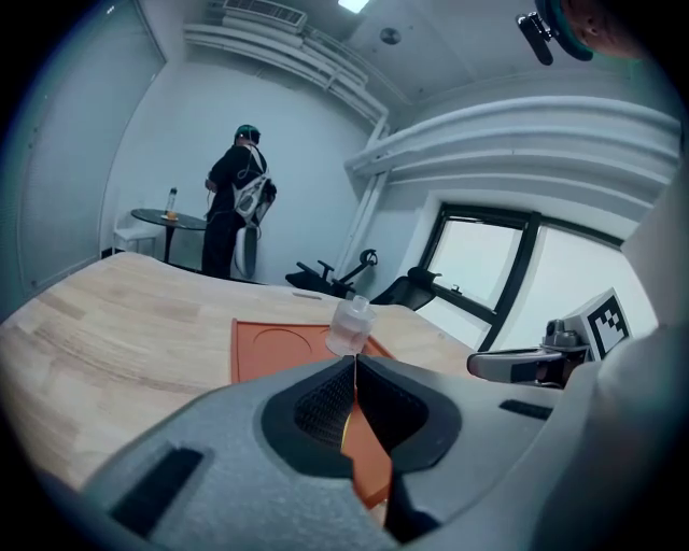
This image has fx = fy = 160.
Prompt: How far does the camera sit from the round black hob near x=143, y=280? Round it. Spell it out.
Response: can't see any round black hob

